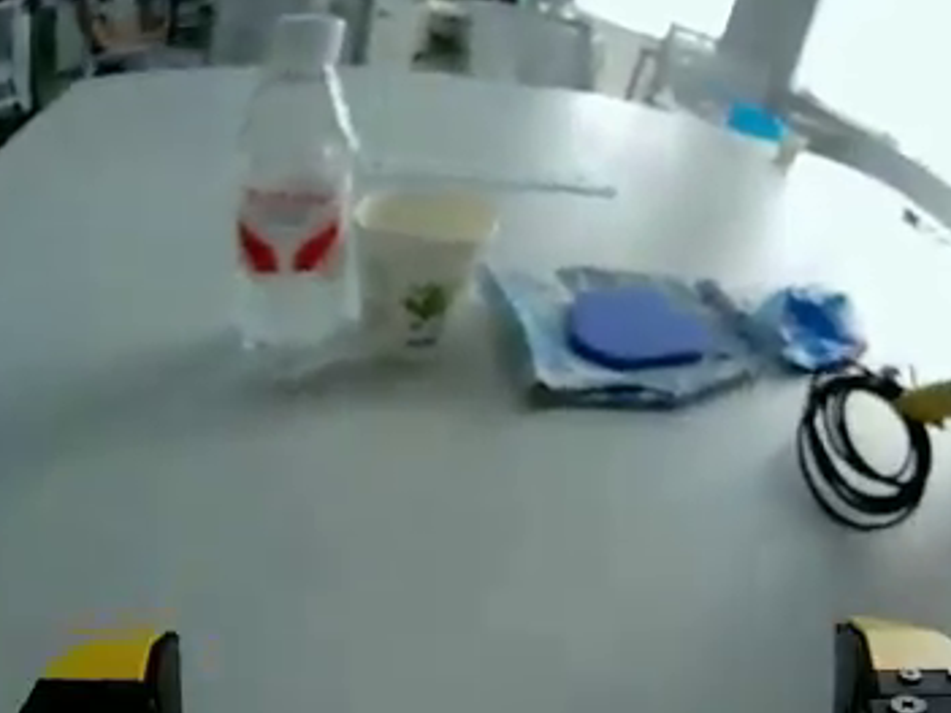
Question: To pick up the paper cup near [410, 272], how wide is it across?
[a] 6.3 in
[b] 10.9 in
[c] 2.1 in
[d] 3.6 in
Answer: c

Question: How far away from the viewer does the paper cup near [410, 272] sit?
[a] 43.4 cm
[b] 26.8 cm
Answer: b

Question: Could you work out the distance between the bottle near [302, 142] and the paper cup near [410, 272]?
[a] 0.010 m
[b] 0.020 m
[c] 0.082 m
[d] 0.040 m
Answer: c

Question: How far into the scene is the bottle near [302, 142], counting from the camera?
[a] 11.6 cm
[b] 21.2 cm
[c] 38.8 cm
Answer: b

